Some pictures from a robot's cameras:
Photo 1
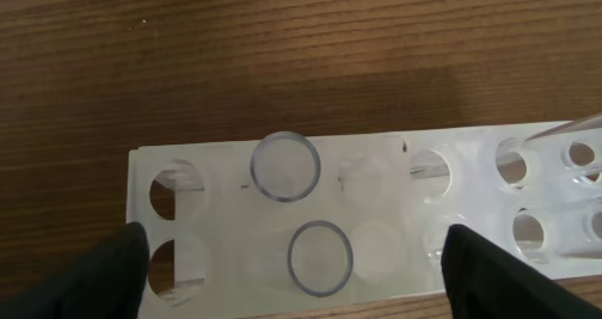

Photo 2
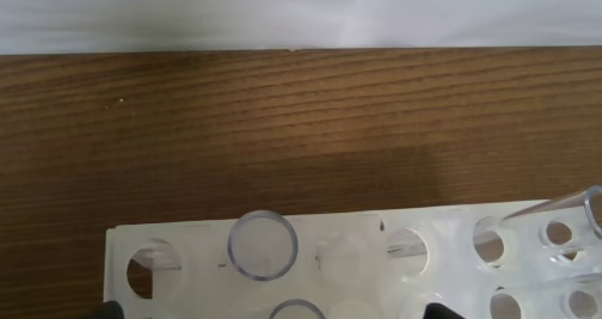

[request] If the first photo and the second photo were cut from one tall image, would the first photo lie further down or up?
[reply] down
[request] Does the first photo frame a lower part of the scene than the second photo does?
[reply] yes
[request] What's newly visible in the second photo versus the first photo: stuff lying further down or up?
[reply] up
